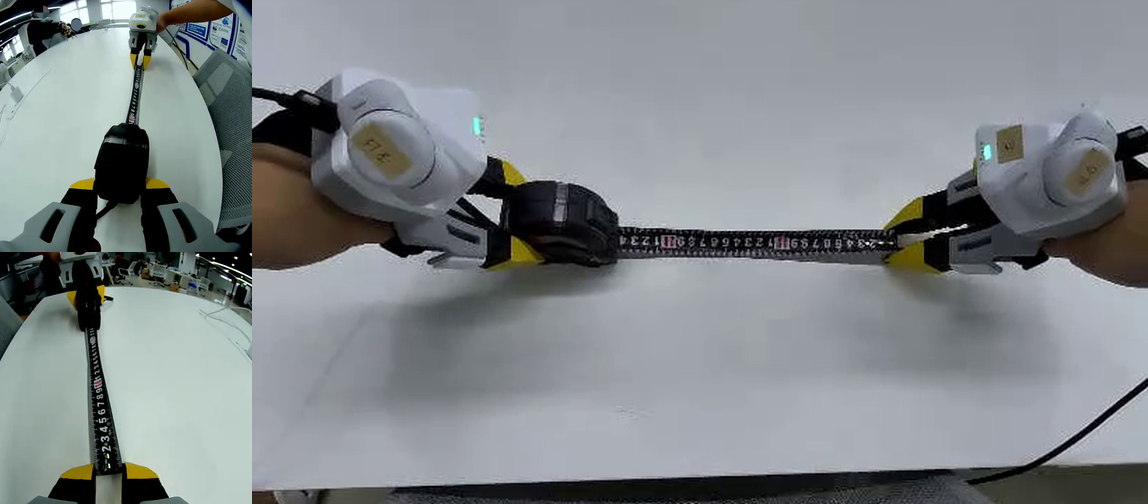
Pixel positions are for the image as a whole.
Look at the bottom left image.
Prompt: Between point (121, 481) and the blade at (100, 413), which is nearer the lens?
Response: Point (121, 481)

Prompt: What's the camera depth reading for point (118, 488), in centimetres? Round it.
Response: 10 cm

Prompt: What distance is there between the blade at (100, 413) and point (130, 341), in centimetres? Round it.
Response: 15 cm

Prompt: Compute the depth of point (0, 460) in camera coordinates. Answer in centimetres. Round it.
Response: 10 cm

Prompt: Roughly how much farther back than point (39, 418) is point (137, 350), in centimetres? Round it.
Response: 9 cm

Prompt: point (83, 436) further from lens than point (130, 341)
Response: Nope

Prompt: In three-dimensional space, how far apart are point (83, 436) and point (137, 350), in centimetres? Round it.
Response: 15 cm

